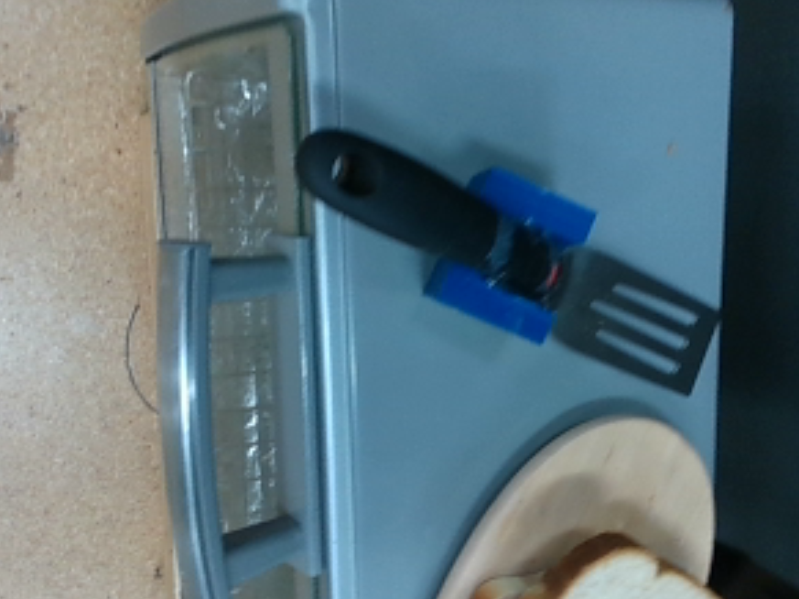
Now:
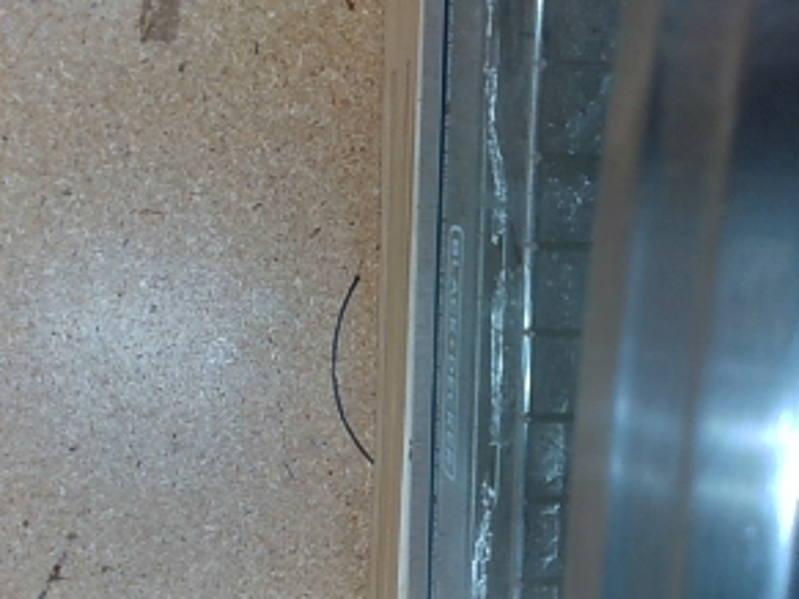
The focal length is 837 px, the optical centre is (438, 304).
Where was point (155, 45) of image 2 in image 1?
[1, 183]
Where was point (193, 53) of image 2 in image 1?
[25, 186]
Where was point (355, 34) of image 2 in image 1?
[123, 167]
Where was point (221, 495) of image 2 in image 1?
[63, 440]
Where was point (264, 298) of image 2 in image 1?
[80, 322]
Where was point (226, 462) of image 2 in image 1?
[64, 420]
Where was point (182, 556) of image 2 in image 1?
[42, 477]
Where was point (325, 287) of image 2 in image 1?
[117, 313]
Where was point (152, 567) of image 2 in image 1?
[24, 485]
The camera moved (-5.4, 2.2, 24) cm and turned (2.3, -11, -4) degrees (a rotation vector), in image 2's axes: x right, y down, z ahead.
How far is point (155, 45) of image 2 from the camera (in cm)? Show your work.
Same point in image 1: (1, 183)
Lens distortion: small
Corrected for the turn = (1, 183) rotated by (-2.3, 11, 4) degrees = (198, 202)
Shift in y = 202 − 45 = 157 px
Pixels from centre = 202 − 304 = -102 px
Depth = (focal length × move down − pixels from centre × move ahead) ÷ shift = (837 × 2.2 − (-102) × 24) ÷ 157 = (1841.4 − (-2448)) ÷ 157 = 4289.4 ÷ 157 = 27.3 cm
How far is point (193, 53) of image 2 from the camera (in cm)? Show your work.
Same point in image 1: (25, 186)
Lens distortion: small
Corrected for the turn = (25, 186) rotated by (-2.3, 11, 4) degrees = (218, 206)
Shift in y = 206 − 53 = 153 px
Pixels from centre = 206 − 304 = -98 px
Depth = (focal length × move down − pixels from centre × move ahead) ÷ shift = (837 × 2.2 − (-98) × 24) ÷ 153 = (1841.4 − (-2352)) ÷ 153 = 4193.4 ÷ 153 = 27.4 cm
